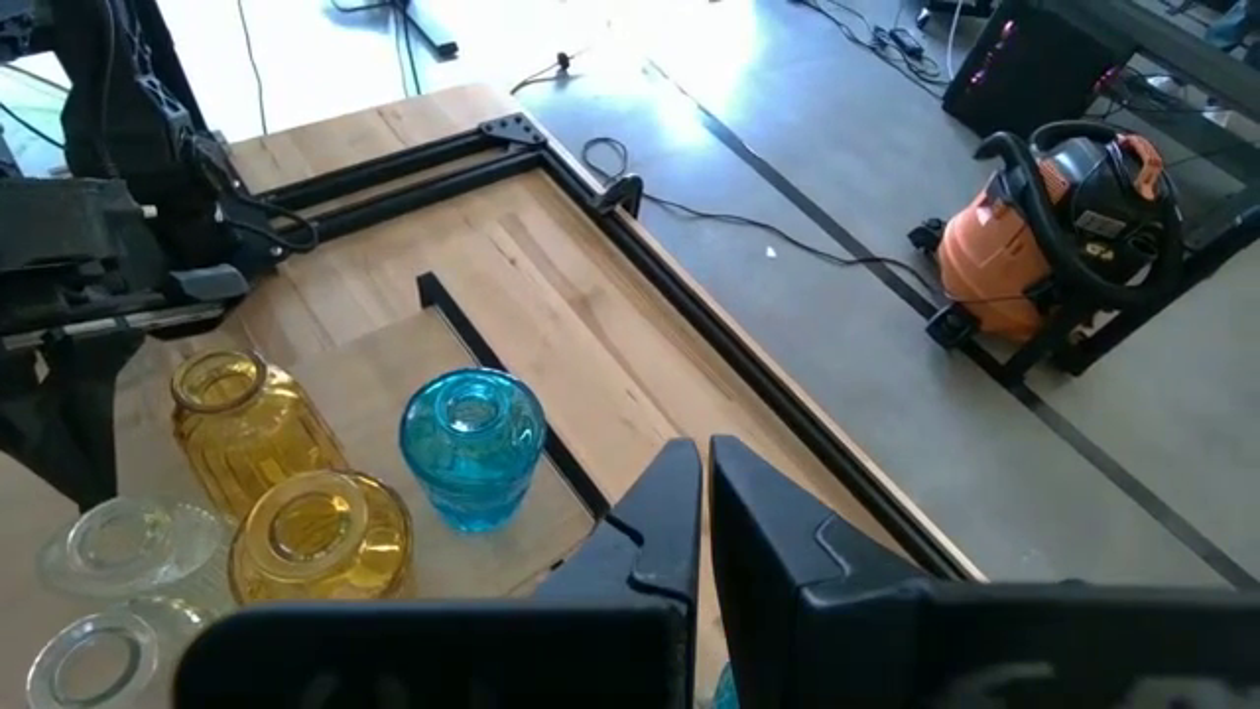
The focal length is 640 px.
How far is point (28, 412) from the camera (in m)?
0.26
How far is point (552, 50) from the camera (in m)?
2.48
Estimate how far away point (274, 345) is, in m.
0.57
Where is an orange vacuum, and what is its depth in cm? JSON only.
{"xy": [1056, 253], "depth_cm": 156.5}
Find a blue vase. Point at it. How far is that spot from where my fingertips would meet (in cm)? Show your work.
Where the fingertips would meet: at (704, 462), depth ≈ 10.9 cm
Blue vase: at (475, 424), depth ≈ 29.9 cm
Forward = object depth - fingertip depth = 29.9 - 10.9 = 19.0 cm
Right of the fingertips ≈ -8.9 cm
Down from the fingertips ≈ 1.4 cm
Distance = √(forward² + right² + down²) = √(19.0² + (-8.9)² + 1.4²) = 21.0 cm
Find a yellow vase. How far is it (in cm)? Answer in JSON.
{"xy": [256, 436], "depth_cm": 28.2}
